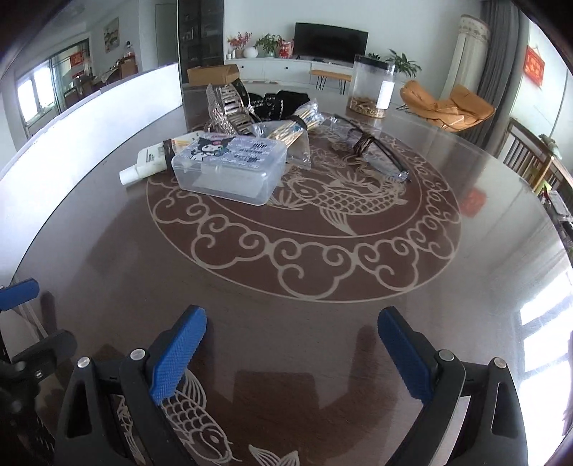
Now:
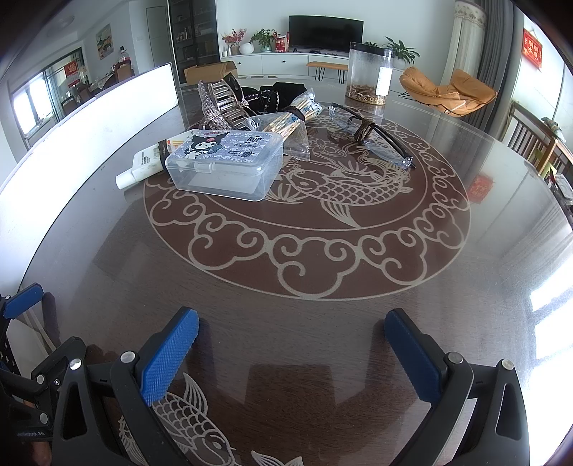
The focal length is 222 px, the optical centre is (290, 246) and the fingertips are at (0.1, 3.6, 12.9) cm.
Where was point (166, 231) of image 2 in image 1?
[169, 229]
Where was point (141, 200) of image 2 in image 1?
[144, 197]
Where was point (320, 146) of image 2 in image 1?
[320, 156]
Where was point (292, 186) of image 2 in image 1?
[293, 193]
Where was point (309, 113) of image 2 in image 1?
[312, 122]
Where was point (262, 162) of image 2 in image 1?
[267, 168]
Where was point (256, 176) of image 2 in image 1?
[260, 182]
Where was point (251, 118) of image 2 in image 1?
[256, 125]
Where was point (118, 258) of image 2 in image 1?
[119, 252]
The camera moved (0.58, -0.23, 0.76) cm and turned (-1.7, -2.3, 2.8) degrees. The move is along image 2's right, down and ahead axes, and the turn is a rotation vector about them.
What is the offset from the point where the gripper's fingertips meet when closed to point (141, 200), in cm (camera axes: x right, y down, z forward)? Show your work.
In image 1: (144, 197)
Lens distortion: too large to triangulate
Depth ≈ 17.6 cm
Right of the camera ≈ -14.4 cm
Down from the camera ≈ -4.5 cm
Offset = (right, down, depth) - fingertips = (-14.4, -4.5, 17.6) - (0.1, 3.6, 12.9) = (-14.5, -8.1, 4.7) cm
Between the fingers? no
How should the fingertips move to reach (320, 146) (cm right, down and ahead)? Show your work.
In image 1: (320, 156)
Lens distortion: small
Corrected for the turn = (320, 156) rotated by (1.7, 2.3, -2.8) degrees = (325, 146)
Disparity in x = 325 - 320 = 5 px, too small to triangulate
Depth ≈ 21.9 cm
Right of the camera ≈ 3.2 cm
Down from the camera ≈ -10.7 cm
Offset = (right, down, depth) - fingertips = (3.2, -10.7, 21.9) - (0.1, 3.6, 12.9) = (3.1, -14.3, 9.0) cm
Between the fingers? no
